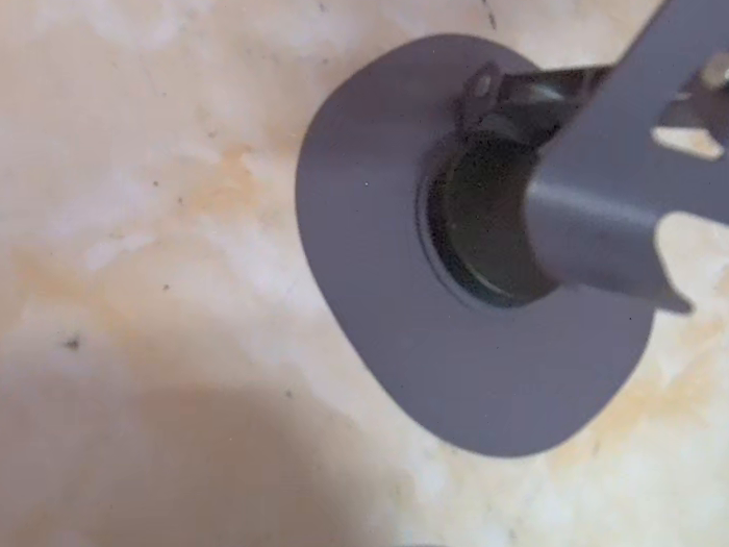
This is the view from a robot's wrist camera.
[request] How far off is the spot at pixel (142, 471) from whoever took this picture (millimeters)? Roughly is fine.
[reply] 108
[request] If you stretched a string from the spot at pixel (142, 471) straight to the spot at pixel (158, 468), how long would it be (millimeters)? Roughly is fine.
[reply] 3
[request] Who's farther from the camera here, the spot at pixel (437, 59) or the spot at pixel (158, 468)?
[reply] spot at pixel (437, 59)
